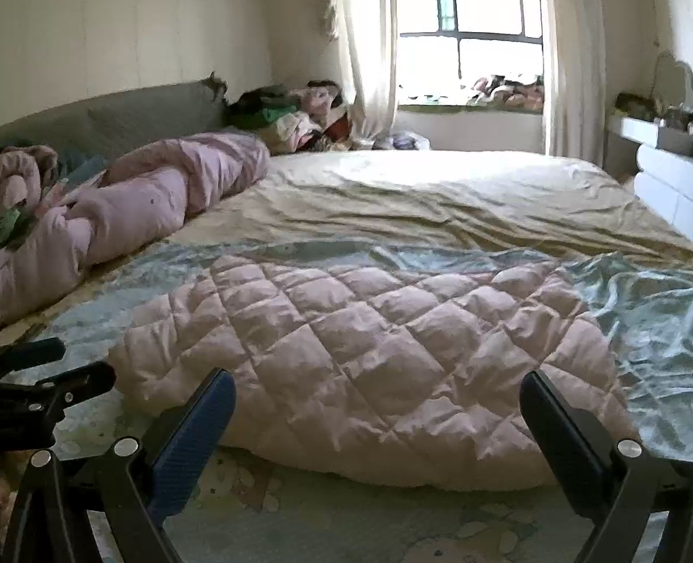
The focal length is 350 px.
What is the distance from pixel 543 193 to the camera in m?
0.94

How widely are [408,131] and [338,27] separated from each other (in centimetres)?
104.7

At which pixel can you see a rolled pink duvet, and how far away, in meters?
[112, 220], 0.802 meters

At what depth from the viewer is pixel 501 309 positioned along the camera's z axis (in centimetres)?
35.8

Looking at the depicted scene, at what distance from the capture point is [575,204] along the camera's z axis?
2.747 ft

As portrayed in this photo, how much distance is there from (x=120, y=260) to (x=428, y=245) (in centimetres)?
84.8

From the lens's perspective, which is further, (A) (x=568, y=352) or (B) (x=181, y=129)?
(B) (x=181, y=129)

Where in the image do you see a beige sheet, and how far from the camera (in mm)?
(438, 203), 913 mm

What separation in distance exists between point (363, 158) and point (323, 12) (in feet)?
5.91

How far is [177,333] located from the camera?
40.5cm

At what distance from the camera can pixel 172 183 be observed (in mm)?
986

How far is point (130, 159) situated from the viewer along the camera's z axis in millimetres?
992

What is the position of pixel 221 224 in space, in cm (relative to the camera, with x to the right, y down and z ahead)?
(-37.9, -16.9, 100.8)

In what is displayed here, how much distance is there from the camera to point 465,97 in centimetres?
246.3

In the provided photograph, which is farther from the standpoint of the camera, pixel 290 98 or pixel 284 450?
pixel 290 98

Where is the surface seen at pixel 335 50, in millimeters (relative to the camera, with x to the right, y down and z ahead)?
(-135, -1885, 2429)

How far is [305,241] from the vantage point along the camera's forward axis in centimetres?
75.1

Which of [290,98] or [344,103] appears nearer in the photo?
[290,98]

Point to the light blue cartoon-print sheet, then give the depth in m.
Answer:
(438, 547), 0.219 m

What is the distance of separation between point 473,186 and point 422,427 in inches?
37.56

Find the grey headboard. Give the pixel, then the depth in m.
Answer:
(94, 123), 1.192 m

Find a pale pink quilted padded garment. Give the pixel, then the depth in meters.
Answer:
(381, 363), 0.317 meters
